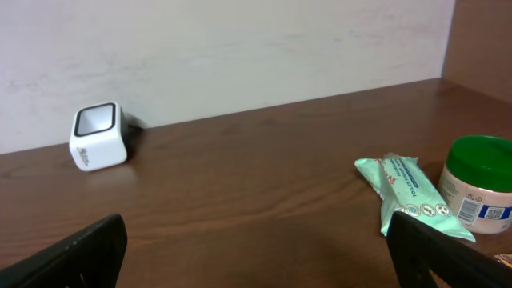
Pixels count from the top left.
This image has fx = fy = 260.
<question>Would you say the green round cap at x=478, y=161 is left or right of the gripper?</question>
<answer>right</answer>
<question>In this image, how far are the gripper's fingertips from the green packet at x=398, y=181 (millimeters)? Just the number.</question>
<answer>261</answer>
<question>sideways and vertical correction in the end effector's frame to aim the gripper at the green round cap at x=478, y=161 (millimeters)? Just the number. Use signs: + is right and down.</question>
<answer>[217, 48]</answer>
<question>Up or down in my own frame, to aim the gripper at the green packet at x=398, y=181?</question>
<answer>down</answer>
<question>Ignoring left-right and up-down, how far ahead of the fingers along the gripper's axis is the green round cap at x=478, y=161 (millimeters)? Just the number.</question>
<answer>149</answer>
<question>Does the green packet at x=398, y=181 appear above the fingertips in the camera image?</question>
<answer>yes</answer>
